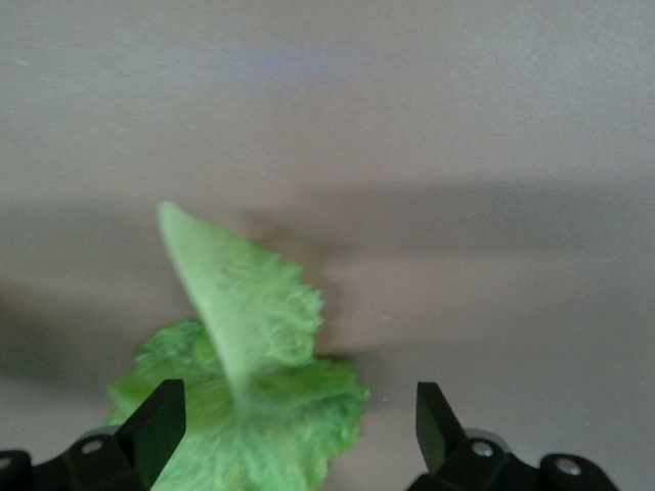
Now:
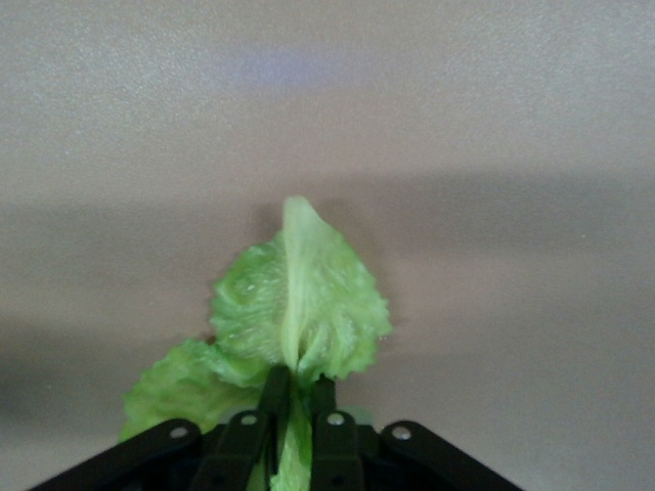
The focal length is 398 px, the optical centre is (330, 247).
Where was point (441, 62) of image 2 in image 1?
[444, 76]
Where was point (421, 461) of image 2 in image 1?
on the gripper
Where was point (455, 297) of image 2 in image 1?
[451, 282]
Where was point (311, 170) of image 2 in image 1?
[328, 167]
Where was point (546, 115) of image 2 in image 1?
[533, 124]
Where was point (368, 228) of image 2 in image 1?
[376, 219]
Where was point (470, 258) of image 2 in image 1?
[465, 248]
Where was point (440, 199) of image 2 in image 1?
[440, 196]
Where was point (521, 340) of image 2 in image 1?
[508, 322]
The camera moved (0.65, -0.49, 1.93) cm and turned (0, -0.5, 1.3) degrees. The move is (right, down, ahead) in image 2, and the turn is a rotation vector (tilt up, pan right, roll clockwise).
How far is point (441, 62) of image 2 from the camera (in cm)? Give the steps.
Same point in image 1: (444, 76)
Lens distortion: small
Without the rotation = (444, 76) rotated by (0, 0.5, -1.3) degrees = (444, 73)
Parallax in y = 73 − 62 = 11 px
Pixels from centre = 73 − 247 = -174 px
Depth = (focal length × move down − pixels from centre × move ahead) ÷ parallax = (398 × (-0.49) − (-174) × 1.93) ÷ 11 = (-195.02 − (-335.82)) ÷ 11 = 140.8 ÷ 11 = 12.8 cm
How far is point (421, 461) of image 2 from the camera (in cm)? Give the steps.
Same point in image 1: it moves with the camera, so can't triangulate
Depth ≈ 9.8 cm
